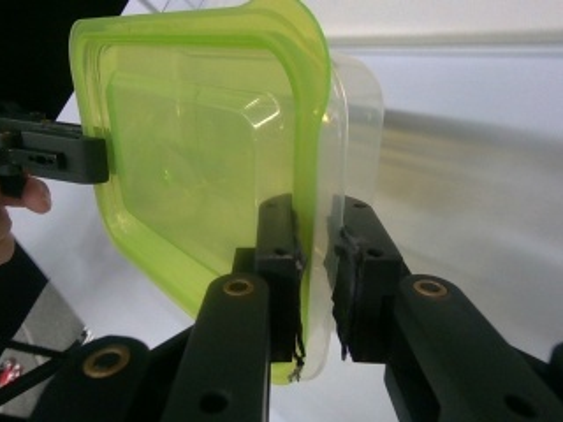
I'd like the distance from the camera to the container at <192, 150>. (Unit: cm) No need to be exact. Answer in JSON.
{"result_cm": 17}
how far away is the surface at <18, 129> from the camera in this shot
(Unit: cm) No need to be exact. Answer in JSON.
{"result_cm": 20}
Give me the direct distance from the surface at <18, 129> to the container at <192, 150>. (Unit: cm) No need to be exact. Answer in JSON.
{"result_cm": 11}
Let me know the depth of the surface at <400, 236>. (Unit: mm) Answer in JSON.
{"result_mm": 182}
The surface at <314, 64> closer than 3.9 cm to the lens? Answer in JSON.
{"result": false}
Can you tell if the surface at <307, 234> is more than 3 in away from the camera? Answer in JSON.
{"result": true}
